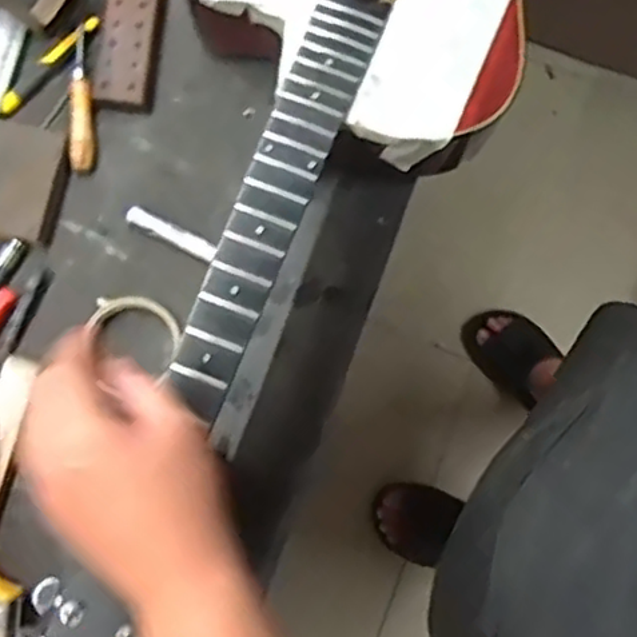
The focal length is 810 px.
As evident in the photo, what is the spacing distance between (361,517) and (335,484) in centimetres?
7.4

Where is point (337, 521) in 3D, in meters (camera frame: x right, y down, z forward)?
(0.034, 0.364, 1.477)

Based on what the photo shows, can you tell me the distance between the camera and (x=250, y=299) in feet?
1.97

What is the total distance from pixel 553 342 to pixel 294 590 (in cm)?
63.8

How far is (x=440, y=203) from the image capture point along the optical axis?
145.6 cm

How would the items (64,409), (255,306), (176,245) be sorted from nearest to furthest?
1. (64,409)
2. (255,306)
3. (176,245)

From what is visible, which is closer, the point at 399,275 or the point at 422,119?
the point at 422,119

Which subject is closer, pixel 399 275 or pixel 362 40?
pixel 362 40

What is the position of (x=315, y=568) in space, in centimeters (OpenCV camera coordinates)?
(-0.4, 44.0, 145.5)

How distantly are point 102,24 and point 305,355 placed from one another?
35.9cm

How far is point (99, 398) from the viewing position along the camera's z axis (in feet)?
1.47

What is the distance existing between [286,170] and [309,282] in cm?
12.7

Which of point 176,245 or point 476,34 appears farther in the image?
point 176,245

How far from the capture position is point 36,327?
0.70 metres

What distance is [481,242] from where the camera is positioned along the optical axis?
1.46 metres

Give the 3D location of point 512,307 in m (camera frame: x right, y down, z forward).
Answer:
(0.350, -0.020, 1.464)

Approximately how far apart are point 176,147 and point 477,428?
91.7 cm

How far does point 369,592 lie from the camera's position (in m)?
1.45

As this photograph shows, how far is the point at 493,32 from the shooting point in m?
0.63

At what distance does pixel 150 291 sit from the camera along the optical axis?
0.72 metres

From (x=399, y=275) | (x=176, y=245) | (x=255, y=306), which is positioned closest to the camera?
(x=255, y=306)

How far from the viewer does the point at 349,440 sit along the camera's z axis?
4.846 ft

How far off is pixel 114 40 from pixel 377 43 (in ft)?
0.85
